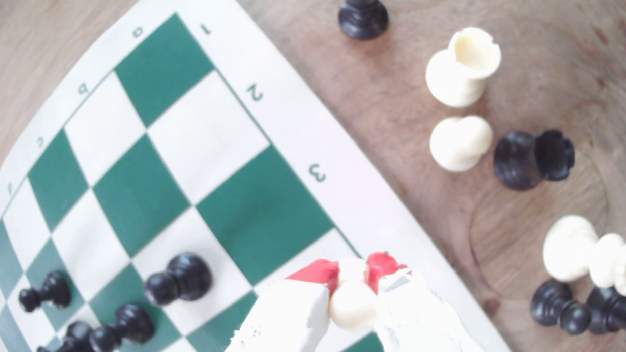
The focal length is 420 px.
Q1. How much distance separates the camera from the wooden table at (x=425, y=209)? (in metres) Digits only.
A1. 0.132

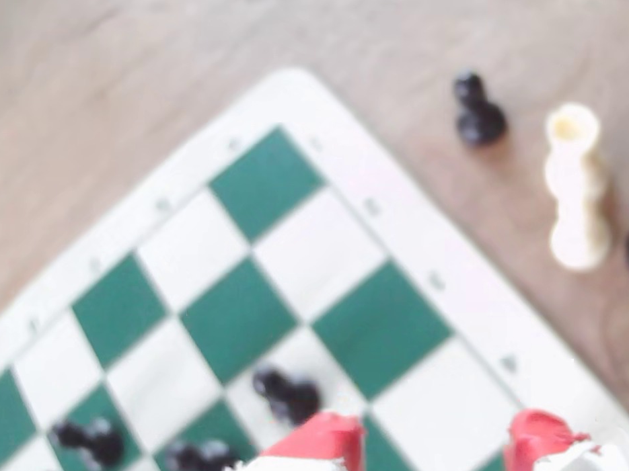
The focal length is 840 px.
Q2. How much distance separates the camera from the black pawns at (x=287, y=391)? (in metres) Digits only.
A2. 0.239

